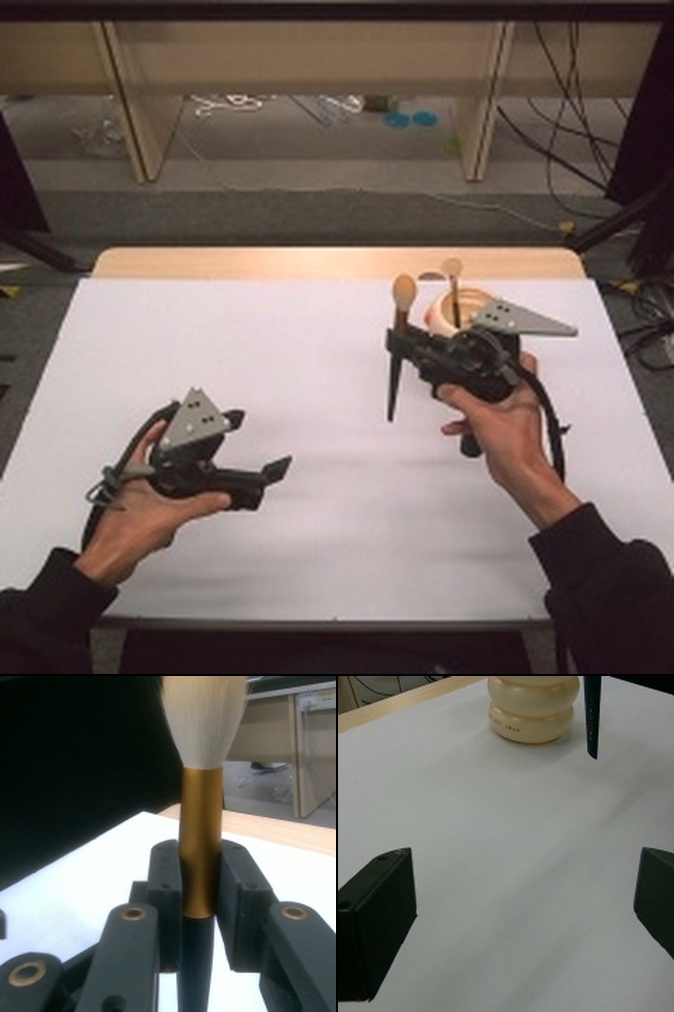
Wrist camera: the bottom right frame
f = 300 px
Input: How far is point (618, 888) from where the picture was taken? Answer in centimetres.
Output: 22.7 cm
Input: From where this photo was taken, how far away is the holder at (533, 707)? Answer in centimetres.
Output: 31.9 cm
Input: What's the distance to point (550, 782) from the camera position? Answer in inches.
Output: 12.2 in
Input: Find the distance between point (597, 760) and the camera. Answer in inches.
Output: 13.4 in
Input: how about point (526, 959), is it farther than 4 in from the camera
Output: yep
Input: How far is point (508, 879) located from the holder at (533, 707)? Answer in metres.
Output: 0.194 m
